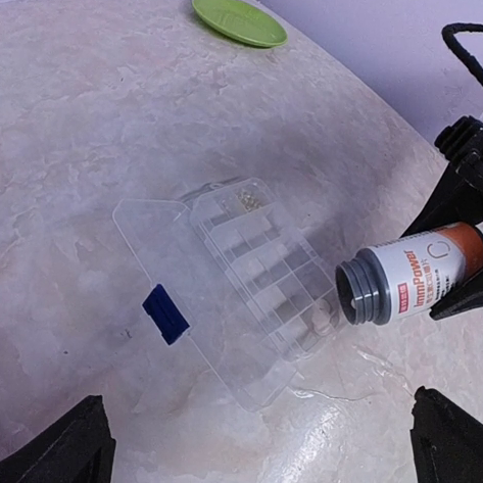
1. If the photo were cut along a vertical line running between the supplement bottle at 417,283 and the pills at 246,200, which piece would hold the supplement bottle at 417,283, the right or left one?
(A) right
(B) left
A
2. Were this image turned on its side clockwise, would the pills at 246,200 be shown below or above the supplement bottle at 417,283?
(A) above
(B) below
A
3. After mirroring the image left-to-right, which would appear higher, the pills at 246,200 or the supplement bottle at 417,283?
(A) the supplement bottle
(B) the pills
B
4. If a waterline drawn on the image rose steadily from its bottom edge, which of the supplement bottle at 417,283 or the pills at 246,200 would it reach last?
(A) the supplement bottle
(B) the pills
B
